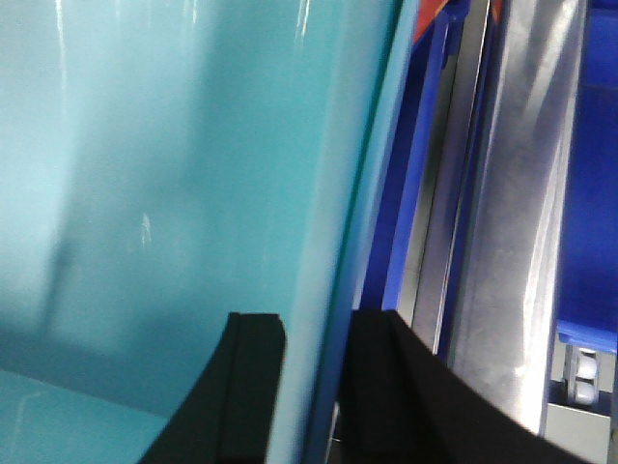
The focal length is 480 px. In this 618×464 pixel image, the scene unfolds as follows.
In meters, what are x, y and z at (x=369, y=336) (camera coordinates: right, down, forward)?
(0.013, 0.025, 0.100)

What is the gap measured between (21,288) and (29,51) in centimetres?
10.0

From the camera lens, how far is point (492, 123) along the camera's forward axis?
0.224m

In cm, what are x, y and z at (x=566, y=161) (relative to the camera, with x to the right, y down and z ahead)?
(11.5, -2.4, 21.4)

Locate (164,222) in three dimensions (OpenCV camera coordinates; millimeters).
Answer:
(-57, 3, 190)

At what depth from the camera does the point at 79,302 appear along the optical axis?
7.55 inches

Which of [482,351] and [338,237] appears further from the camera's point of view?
[482,351]

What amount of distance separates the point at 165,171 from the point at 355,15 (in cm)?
10.0

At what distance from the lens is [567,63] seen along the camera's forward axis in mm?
232

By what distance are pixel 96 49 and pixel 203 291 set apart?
4.32 inches

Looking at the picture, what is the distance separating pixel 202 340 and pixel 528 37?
0.687 ft

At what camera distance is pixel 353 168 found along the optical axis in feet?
0.399

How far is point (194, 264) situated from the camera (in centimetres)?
18.6

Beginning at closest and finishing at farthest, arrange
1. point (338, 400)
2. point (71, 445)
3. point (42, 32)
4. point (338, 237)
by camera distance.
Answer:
1. point (338, 400)
2. point (338, 237)
3. point (71, 445)
4. point (42, 32)

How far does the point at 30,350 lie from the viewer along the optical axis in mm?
196

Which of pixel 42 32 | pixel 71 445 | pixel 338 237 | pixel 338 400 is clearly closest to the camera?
pixel 338 400

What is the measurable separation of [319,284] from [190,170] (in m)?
0.102

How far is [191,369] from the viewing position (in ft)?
0.604

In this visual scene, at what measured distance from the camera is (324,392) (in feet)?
0.320

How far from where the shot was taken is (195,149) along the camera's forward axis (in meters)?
0.193

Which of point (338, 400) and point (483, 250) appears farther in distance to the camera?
point (483, 250)
